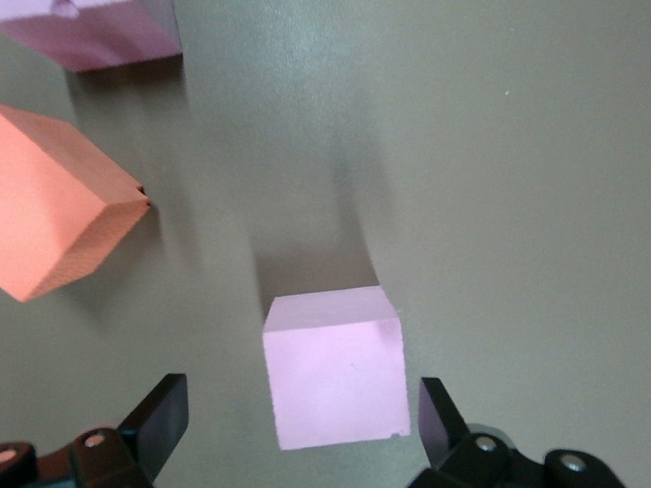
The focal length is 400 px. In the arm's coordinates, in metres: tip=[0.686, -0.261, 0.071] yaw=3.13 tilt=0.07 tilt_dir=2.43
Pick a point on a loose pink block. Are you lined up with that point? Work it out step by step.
Loose pink block: at (336, 366)
Spot straight below the gripper: (304, 380)
Error right in the image ≈ 0.015 m
Error up in the image ≈ 0.006 m
Image right, in the arm's axes = (cos(yaw), sin(yaw)) = (cos(3.13), sin(3.13)) = (-1.000, 0.012)
Image up, in the arm's axes = (-sin(yaw), cos(yaw)) = (-0.012, -1.000)
Move = error right × image right + error up × image up = 0.015 × (-1.000, 0.012) + 0.006 × (-0.012, -1.000) = (-0.015, -0.006) m
New position = tip + move = (0.686, -0.261) + (-0.015, -0.006) = (0.671, -0.267) m
Length of the move = √((-0.015)² + (-0.006)²) = 0.016 m
Lined up (within 0.02 m)? 0.016 < 0.02, so yes
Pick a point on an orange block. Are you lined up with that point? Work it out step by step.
Orange block: at (56, 214)
Spot straight below the gripper: (304, 380)
Error right in the image ≈ -0.101 m
Error up in the image ≈ 0.079 m
Image right, in the arm's axes = (cos(yaw), sin(yaw)) = (cos(3.13), sin(3.13)) = (-1.000, 0.012)
Image up, in the arm's axes = (-sin(yaw), cos(yaw)) = (-0.012, -1.000)
Move = error right × image right + error up × image up = -0.101 × (-1.000, 0.012) + 0.079 × (-0.012, -1.000) = (0.100, -0.080) m
New position = tip + move = (0.686, -0.261) + (0.100, -0.080) = (0.786, -0.341) m
Length of the move = √(0.100² + (-0.080)²) = 0.128 m
Lined up (within 0.02 m)? 0.128 ≥ 0.02, so no
